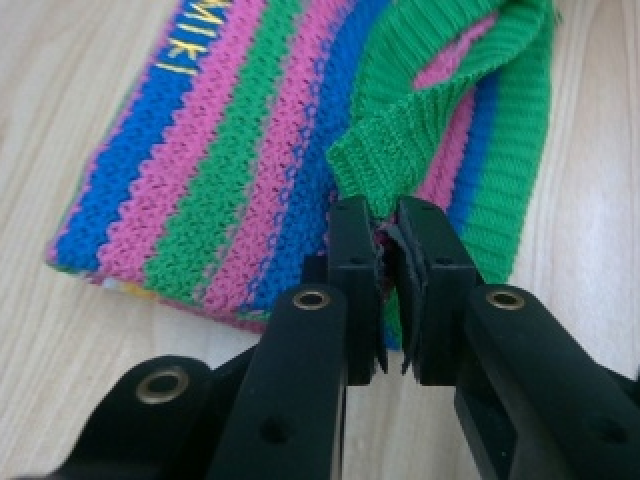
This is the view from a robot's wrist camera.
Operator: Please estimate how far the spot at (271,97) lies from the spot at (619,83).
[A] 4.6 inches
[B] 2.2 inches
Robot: A
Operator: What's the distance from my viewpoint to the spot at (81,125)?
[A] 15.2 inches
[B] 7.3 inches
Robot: B
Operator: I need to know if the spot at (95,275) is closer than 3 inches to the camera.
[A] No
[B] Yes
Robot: A
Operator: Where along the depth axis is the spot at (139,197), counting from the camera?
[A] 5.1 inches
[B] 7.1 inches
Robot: A
